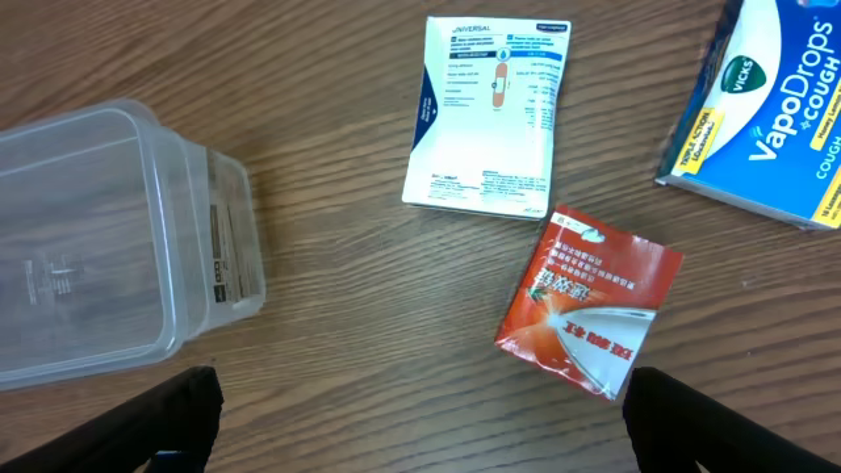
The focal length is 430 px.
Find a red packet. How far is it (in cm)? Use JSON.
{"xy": [599, 275], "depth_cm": 22.8}
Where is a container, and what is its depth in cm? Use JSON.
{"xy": [133, 267], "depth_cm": 32.7}
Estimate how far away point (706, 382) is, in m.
0.243
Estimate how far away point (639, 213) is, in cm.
25.3
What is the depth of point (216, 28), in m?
0.318
